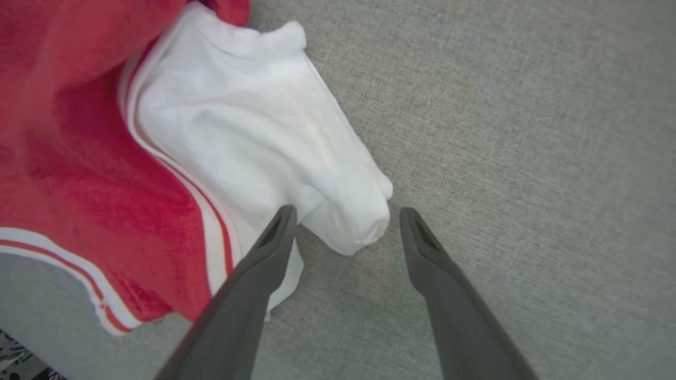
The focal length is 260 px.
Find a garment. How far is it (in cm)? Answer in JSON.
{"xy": [231, 108], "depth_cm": 10.9}
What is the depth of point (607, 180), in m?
0.113
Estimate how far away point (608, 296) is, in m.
0.111
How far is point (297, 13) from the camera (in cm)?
12.4
